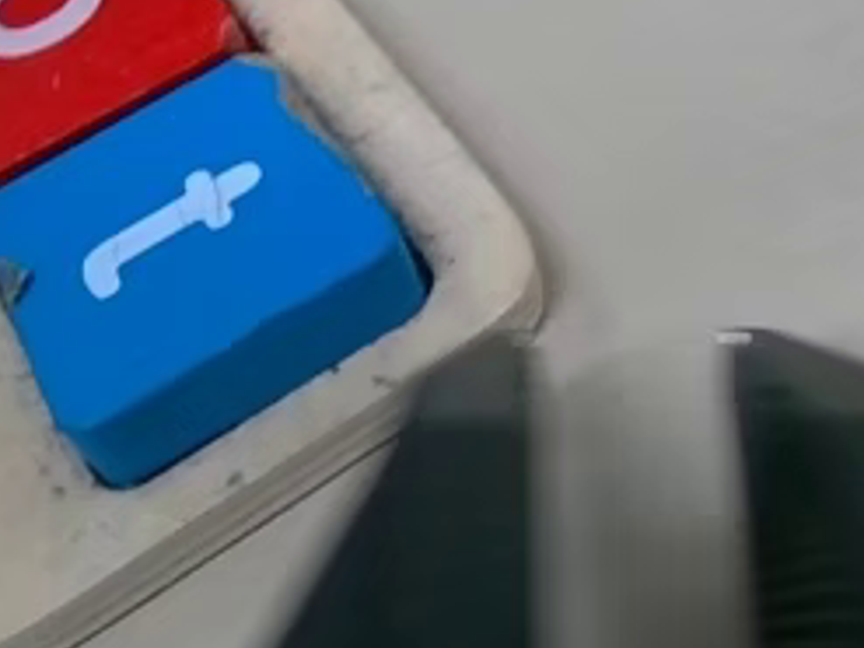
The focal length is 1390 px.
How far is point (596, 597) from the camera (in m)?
0.101
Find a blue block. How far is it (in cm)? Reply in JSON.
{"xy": [197, 260], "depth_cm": 11.3}
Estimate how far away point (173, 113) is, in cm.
12.2
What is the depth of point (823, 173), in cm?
11.9
